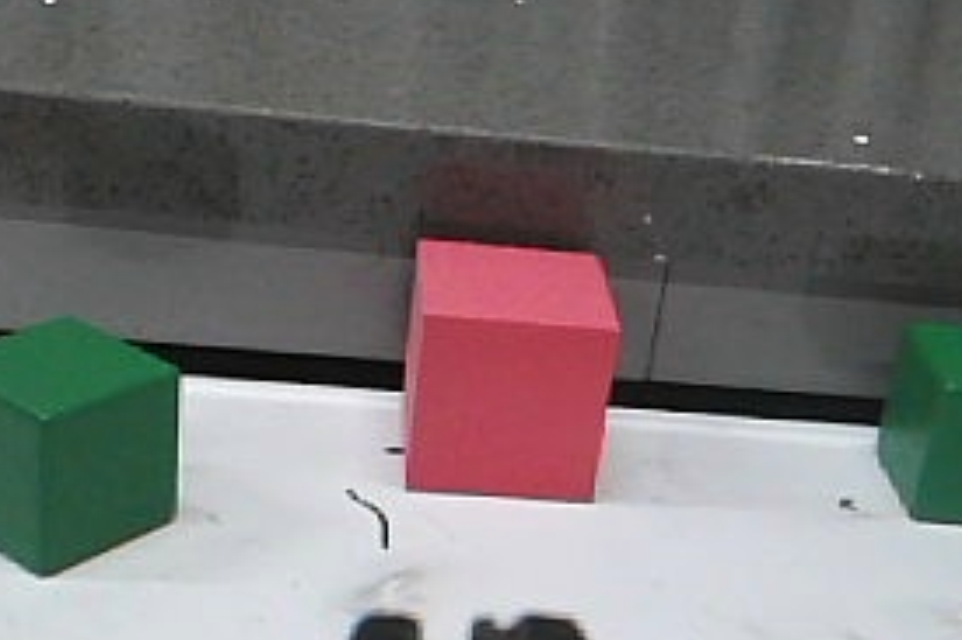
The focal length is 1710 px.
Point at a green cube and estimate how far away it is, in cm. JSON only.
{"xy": [50, 417], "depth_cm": 44.1}
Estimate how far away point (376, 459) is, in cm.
53.9
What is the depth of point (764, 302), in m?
0.581
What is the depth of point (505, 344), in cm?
50.2
